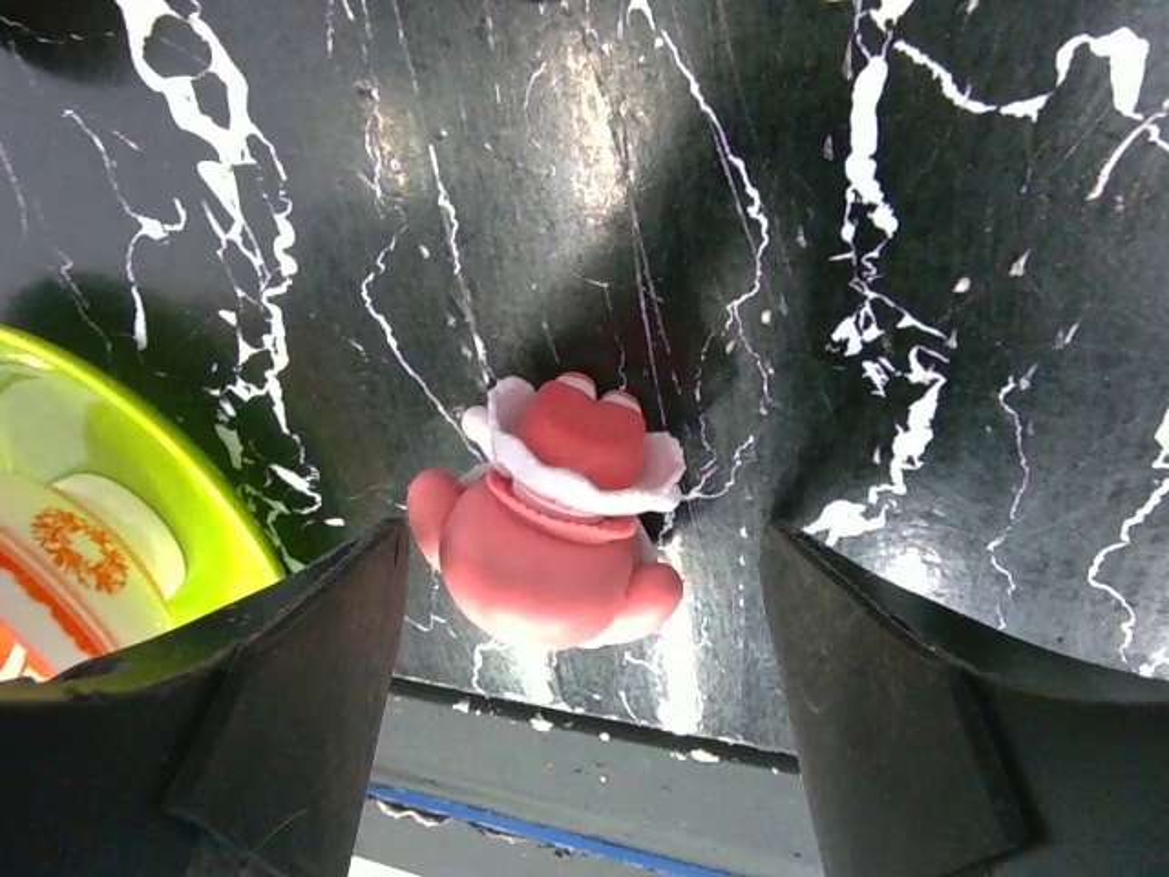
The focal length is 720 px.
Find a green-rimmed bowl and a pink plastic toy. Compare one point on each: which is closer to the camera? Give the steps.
Green-rimmed bowl: pixel (70, 421), depth ~ 21.2 cm
Pink plastic toy: pixel (537, 543), depth ~ 13.4 cm
Comparison: 13.4 < 21.2
Closer to the camera: pink plastic toy
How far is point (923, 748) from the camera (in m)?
0.08
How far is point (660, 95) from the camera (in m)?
0.11
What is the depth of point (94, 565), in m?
0.18
